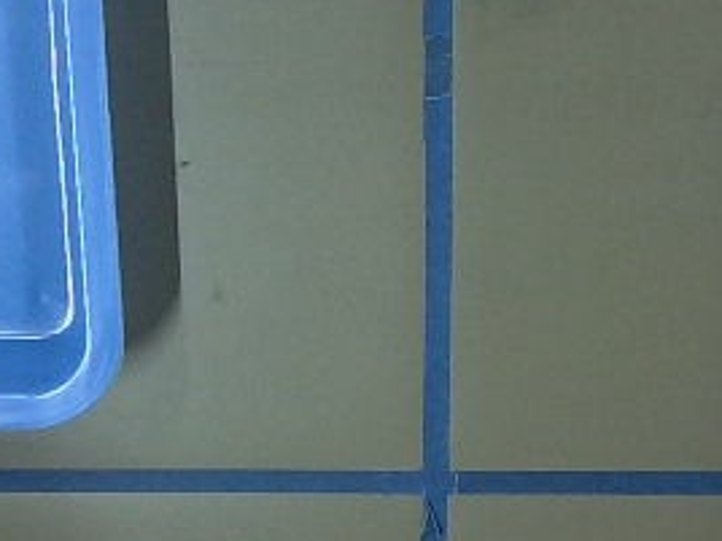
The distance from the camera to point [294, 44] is 444 mm.
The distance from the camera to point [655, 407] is 485 mm.
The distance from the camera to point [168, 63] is 449 mm.
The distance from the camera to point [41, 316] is 487 mm.
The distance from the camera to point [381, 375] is 488 mm.
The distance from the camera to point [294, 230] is 469 mm.
